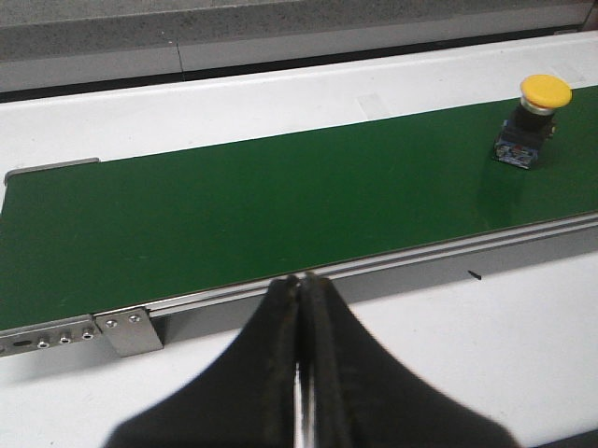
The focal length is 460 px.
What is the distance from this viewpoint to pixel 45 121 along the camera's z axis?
0.543 metres

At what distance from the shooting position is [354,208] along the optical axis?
1.243ft

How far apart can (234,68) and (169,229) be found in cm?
31.3

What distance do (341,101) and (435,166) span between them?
0.206 metres

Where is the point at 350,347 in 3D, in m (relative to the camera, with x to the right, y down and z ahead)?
(0.009, 0.026, 0.082)

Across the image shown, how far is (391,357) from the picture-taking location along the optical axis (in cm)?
8.0

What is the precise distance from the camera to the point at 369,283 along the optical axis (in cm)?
41.5

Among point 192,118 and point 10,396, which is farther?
point 192,118

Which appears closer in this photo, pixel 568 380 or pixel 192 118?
pixel 568 380

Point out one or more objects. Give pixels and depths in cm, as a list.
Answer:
- yellow button (534, 121): 37.5 cm

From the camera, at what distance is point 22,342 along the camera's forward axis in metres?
0.310

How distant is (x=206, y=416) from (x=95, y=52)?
1.867 ft

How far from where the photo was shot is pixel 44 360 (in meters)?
0.365

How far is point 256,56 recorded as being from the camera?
1.957 ft

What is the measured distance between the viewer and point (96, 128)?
0.538 metres

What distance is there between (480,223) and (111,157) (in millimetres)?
386

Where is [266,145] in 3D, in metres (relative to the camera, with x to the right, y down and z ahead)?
(-0.031, -0.054, 0.426)

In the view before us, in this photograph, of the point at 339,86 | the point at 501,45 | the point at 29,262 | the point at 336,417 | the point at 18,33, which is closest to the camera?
the point at 336,417
